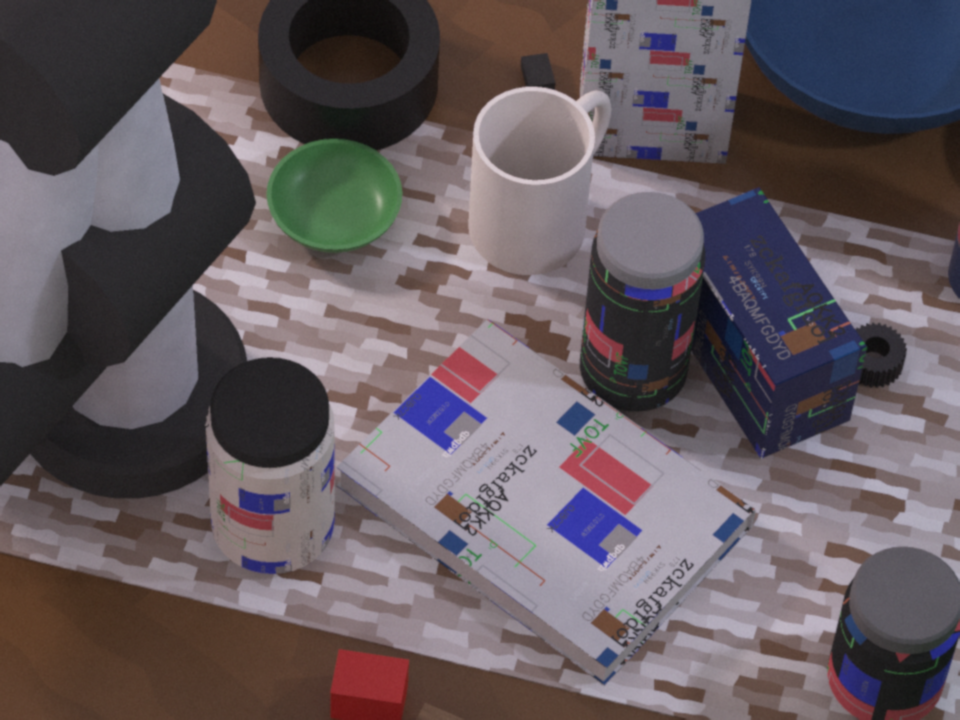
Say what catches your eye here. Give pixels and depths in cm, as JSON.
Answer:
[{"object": "book", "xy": [545, 500], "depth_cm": 209.4}, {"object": "jar", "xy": [271, 465], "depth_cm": 198.3}]

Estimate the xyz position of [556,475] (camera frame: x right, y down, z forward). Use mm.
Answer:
(45, 68, 2104)

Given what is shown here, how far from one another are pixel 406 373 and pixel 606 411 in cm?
12.7

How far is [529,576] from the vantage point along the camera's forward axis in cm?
206.6

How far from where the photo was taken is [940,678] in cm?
201.1

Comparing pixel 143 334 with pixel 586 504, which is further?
pixel 586 504

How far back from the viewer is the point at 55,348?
6.503 feet

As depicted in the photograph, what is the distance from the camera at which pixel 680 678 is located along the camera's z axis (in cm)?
205.7

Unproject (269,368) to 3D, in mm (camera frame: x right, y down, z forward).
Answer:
(-118, 5, 2006)

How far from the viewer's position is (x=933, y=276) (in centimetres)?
221.8

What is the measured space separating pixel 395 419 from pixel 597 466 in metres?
0.123

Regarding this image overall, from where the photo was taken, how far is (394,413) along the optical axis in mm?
2123

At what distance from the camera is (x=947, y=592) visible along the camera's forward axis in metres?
1.978

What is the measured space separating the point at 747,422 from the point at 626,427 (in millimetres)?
74

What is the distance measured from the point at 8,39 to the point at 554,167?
52.0cm

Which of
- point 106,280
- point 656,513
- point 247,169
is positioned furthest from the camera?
point 247,169

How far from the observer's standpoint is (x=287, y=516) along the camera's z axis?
2027 millimetres

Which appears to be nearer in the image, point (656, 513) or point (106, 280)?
point (106, 280)
